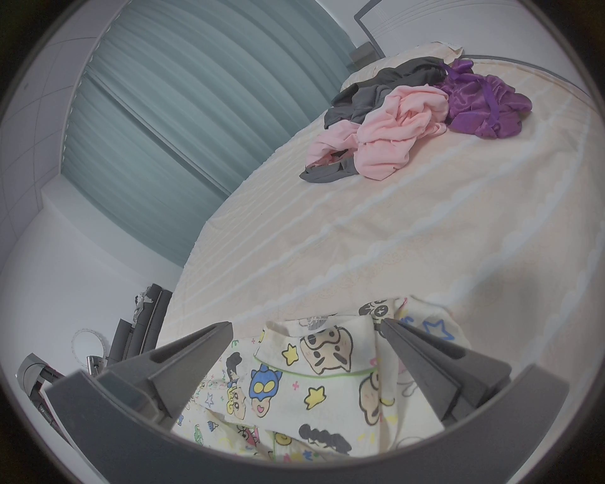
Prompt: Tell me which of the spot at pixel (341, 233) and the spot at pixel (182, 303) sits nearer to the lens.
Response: the spot at pixel (341, 233)

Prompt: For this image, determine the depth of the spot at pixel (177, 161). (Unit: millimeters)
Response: around 1223 millimeters

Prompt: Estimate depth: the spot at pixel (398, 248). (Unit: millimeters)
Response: around 157 millimeters

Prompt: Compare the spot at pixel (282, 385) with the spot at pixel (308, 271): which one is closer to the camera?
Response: the spot at pixel (282, 385)

